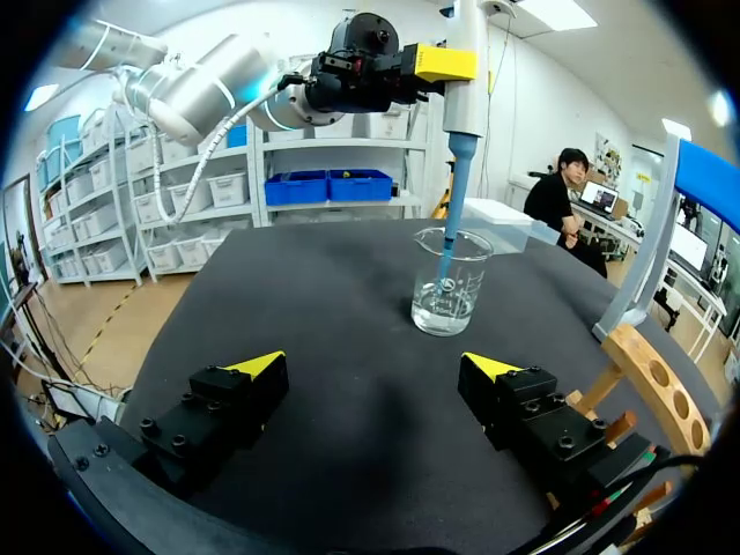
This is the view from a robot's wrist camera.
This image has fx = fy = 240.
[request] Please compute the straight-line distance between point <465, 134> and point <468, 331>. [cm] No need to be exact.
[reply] approx 17 cm
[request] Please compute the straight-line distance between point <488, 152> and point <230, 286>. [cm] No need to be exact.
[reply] approx 256 cm
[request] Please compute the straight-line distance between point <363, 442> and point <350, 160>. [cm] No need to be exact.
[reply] approx 214 cm
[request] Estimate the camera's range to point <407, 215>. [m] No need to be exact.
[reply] 2.05 m, roughly.
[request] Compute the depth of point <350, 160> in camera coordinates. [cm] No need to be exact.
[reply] Depth: 197 cm.
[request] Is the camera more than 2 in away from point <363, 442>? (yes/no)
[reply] Yes.
